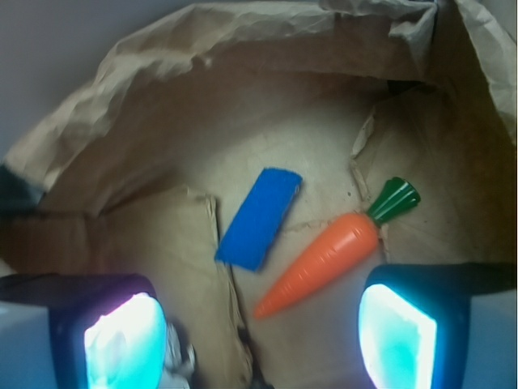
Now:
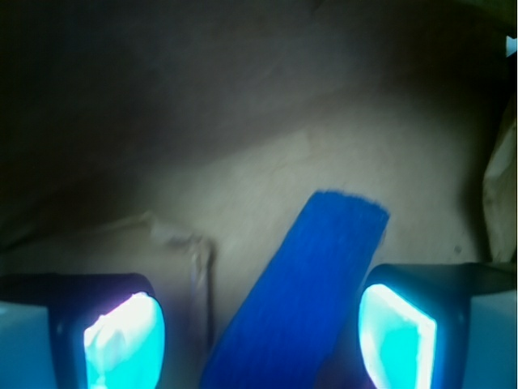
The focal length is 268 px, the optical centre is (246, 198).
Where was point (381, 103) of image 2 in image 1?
[306, 113]
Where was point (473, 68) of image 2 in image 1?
[363, 84]
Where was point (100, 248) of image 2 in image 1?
[161, 205]
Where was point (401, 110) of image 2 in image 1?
[318, 116]
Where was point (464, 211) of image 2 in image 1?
[353, 173]
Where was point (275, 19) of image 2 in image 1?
[236, 84]
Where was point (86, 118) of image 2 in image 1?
[149, 141]
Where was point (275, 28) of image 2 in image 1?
[237, 87]
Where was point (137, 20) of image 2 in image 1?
[170, 99]
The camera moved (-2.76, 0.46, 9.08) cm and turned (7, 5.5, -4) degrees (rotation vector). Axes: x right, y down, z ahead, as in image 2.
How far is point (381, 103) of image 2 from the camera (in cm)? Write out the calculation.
Match in image 1: (306, 113)
Lens distortion: small
With the camera's turn undone = (306, 113) rotated by (-7, -5.5, 4) degrees = (282, 152)
Shift in x = 282 − 381 = -99 px
Pixels from centre = 282 − 246 = 36 px
Depth = (focal length × move right − pixels from centre × move ahead) ÷ shift = (268 × (-2.76) − 36 × 9.08) ÷ (-99) = (-739.68 − 326.88) ÷ (-99) = -1066.56 ÷ (-99) = 10.8 cm
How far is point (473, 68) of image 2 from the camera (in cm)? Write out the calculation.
Match in image 1: (363, 84)
Lens distortion: too large to triangulate
Estimated depth ≈ 9.9 cm
